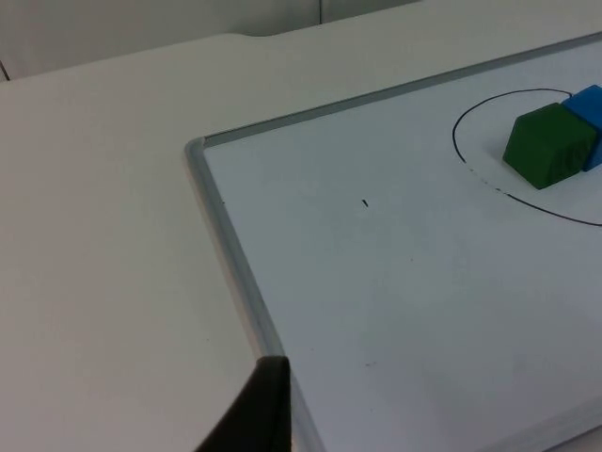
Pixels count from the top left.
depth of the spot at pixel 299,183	547 millimetres
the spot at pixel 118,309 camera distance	455 millimetres
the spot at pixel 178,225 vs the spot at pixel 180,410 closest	The spot at pixel 180,410
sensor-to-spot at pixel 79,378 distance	415 millimetres
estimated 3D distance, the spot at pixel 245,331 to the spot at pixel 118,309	103 millimetres
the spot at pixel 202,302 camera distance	458 millimetres
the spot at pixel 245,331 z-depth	439 millimetres
